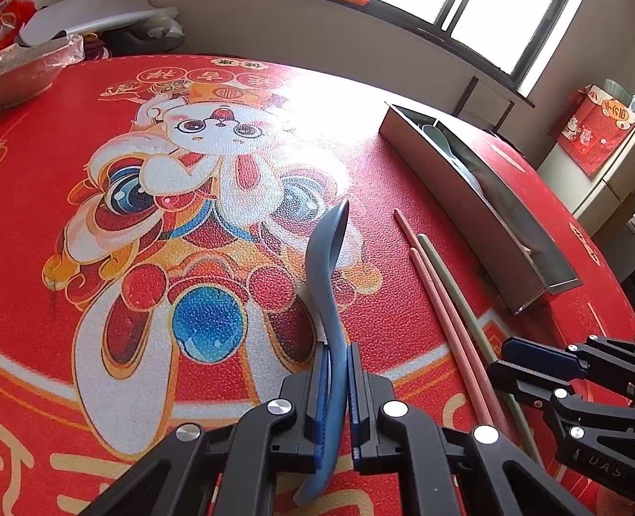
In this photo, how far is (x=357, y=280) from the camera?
0.17 meters

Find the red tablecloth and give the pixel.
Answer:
(24, 204)

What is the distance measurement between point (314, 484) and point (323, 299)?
75 millimetres

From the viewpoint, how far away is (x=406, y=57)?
42.70 inches

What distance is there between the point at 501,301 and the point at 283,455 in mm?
203

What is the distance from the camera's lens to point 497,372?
0.14m

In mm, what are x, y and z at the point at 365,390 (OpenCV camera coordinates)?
(15, 42, 88)

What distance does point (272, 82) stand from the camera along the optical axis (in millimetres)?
374

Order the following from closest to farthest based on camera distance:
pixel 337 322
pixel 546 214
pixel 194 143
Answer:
pixel 337 322
pixel 194 143
pixel 546 214

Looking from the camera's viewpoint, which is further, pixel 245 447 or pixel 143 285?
pixel 143 285

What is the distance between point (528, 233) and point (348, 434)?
0.26 metres

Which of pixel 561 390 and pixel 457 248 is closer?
pixel 561 390

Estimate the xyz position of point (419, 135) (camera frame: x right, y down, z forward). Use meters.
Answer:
(0.103, -0.128, 0.277)

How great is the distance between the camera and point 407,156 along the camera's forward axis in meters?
0.30

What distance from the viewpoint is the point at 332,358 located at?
0.366 ft

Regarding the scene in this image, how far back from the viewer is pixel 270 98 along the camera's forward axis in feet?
1.06

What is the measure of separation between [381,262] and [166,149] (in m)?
0.18

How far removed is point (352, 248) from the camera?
18.5cm
